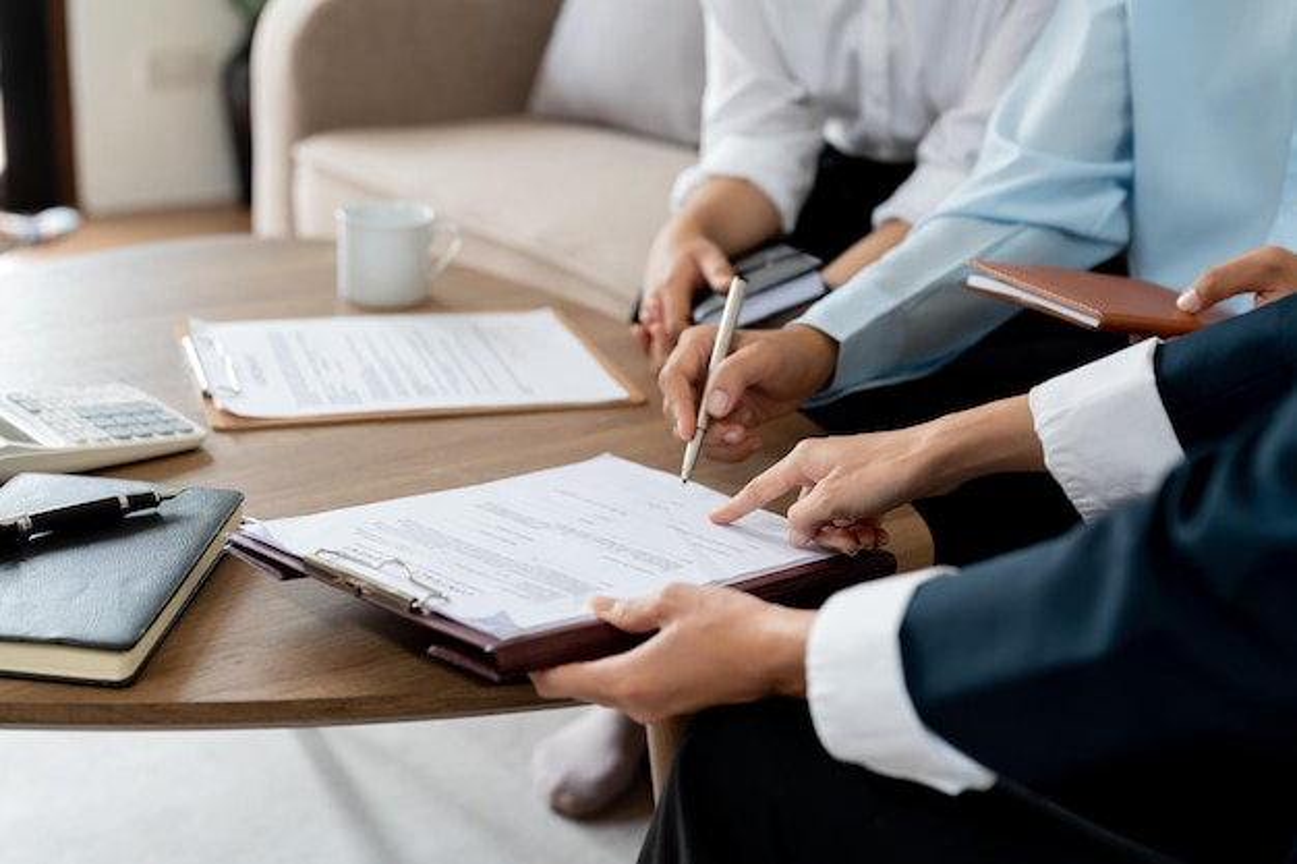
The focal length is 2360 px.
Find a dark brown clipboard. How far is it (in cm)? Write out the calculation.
Location: (558, 639)
Endpoints: (228, 552), (894, 570)
Size in the image = √((894 - 228)² + (570 - 552)²) = 666 px
Real size ≈ 31.0 cm
Distance = focal length × real size / size in the image = 2360 × 31.0 / 666 = 109.8 cm
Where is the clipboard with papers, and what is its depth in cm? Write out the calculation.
Location: (541, 560)
Endpoints: (237, 554), (889, 554)
Size in the image = 889 - 237 = 652 px
Real size ≈ 32.4 cm
Distance = focal length × real size / size in the image = 2360 × 32.4 / 652 = 117.3 cm
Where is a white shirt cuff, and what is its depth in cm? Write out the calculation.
Location: (877, 688)
Endpoints: (838, 593), (918, 782)
Size in the image = √((918 - 838)² + (782 - 593)²) = 205 px
Real size ≈ 8.9 cm
Distance = focal length × real size / size in the image = 2360 × 8.9 / 205 = 102.5 cm
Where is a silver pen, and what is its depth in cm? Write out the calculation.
Location: (711, 369)
Endpoints: (684, 481), (738, 278)
Size in the image = √((738 - 684)² + (481 - 278)²) = 210 px
Real size ≈ 12.0 cm
Distance = focal length × real size / size in the image = 2360 × 12.0 / 210 = 134.9 cm
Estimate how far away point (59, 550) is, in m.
1.145
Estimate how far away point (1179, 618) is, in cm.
96.9
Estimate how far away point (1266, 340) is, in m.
1.229
